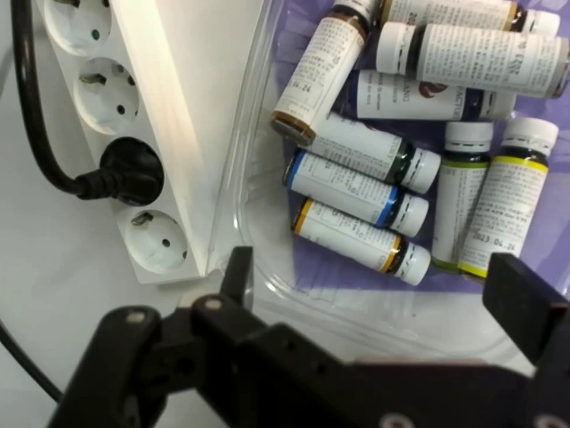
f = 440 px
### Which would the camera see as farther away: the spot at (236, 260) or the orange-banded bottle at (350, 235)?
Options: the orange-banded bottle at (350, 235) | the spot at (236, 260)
the orange-banded bottle at (350, 235)

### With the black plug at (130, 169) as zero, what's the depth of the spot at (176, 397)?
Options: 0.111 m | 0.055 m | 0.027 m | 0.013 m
0.111 m

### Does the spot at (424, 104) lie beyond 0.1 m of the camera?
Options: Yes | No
Yes

